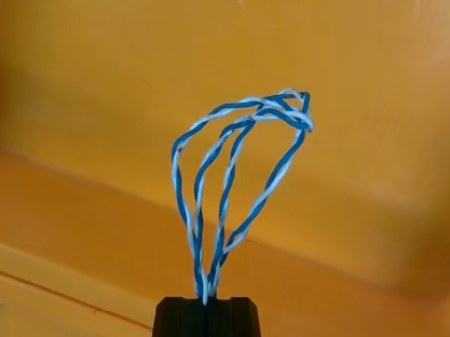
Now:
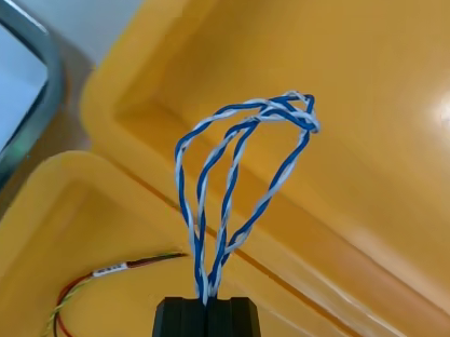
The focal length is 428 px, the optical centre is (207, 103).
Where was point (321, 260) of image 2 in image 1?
[127, 265]
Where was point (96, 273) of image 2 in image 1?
out of view
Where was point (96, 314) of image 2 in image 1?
out of view
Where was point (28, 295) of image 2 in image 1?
out of view
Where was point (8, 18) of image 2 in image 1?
out of view
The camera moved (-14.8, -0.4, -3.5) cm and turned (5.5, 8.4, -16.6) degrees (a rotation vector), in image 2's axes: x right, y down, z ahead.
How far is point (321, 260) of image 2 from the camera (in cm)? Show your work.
Same point in image 1: (127, 265)
Lens distortion: small
Without the rotation = (127, 265) rotated by (-5.5, -8.4, 16.6) degrees = (2, 280)
Parallax in x = 2 - 321 = -319 px
Pixels from centre = 2 - 207 = -205 px
Depth = (focal length * move right - pixels from centre * move ahead) / parallax = (428 * (-14.8) - (-205) * (-3.5)) / (-319) = (-6334.4 - 717.5) / (-319) = -7051.9 / (-319) = 22.1 cm
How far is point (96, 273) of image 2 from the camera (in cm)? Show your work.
Same point in image 1: out of view, so can't triangulate
Depth by eye ≈ 27.9 cm
